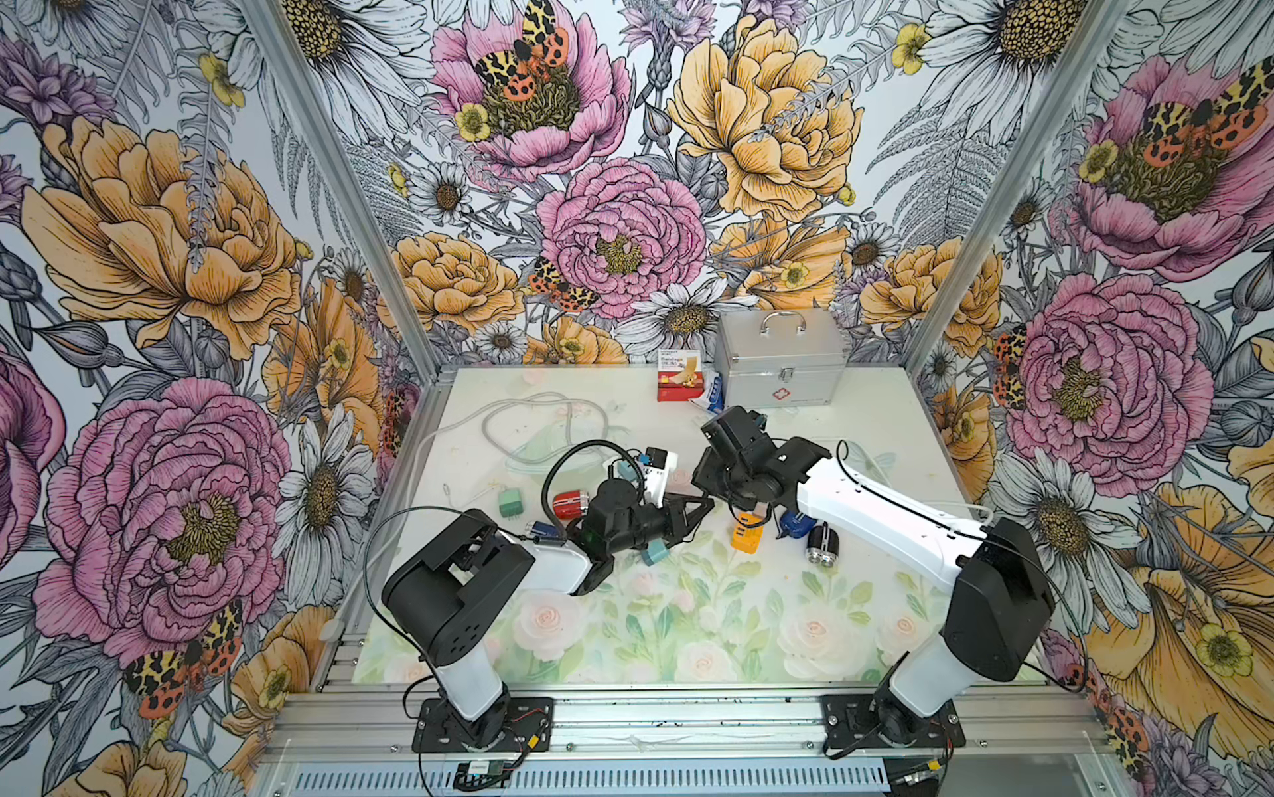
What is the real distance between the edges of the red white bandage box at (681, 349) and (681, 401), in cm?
14.0
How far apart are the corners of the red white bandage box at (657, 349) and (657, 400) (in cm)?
13.6
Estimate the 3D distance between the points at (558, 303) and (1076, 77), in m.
0.97
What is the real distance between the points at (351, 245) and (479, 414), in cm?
41.4
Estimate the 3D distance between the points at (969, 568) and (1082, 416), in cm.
53.9
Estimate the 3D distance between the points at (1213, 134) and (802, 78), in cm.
51.7
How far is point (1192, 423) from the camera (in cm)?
62.8
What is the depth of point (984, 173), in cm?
91.9
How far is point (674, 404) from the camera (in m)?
1.16
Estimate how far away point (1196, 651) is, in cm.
62.7
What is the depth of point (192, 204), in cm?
61.9
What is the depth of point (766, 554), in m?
0.95
